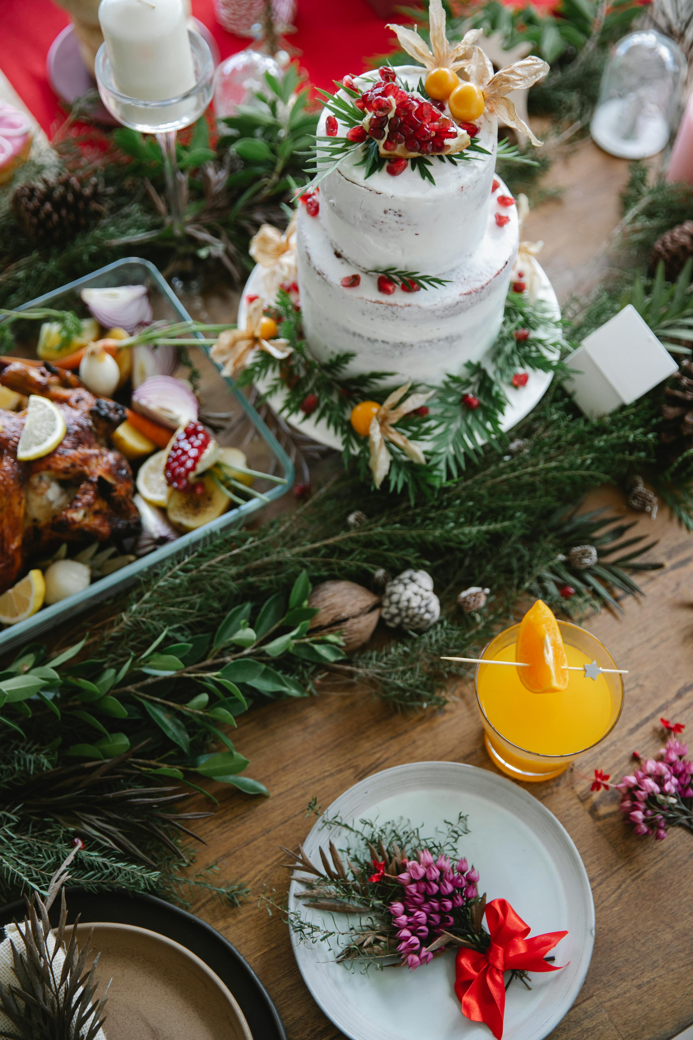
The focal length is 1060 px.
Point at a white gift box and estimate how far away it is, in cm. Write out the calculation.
Location: (617, 364)
Endpoints: (576, 401), (654, 333)
Apparent size = sqrt((654 - 576)^2 + (401 - 333)^2) = 103 px
Actual size: about 8.6 cm
Distance = focal length * actual size / apparent size = 1060 * 8.6 / 103 = 88.5 cm
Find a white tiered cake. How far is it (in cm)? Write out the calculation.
Location: (406, 243)
Endpoints: (369, 371), (487, 112)
Apparent size = sqrt((487 - 369)^2 + (371 - 112)^2) = 285 px
Actual size: about 20.7 cm
Distance = focal length * actual size / apparent size = 1060 * 20.7 / 285 = 77.0 cm
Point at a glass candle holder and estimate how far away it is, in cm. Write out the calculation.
Location: (163, 113)
Endpoints: (180, 234), (188, 32)
Apparent size = sqrt((188 - 180)^2 + (234 - 32)^2) = 202 px
Actual size: about 17.0 cm
Distance = focal length * actual size / apparent size = 1060 * 17.0 / 202 = 89.2 cm
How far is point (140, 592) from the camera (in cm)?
85.6
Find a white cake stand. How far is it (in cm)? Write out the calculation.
Location: (331, 439)
Endpoints: (260, 380), (553, 376)
Apparent size = sqrt((553 - 260)^2 + (380 - 376)^2) = 293 px
Actual size: about 24.1 cm
Distance = focal length * actual size / apparent size = 1060 * 24.1 / 293 = 87.2 cm
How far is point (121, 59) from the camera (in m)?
0.838
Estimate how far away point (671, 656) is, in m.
0.884
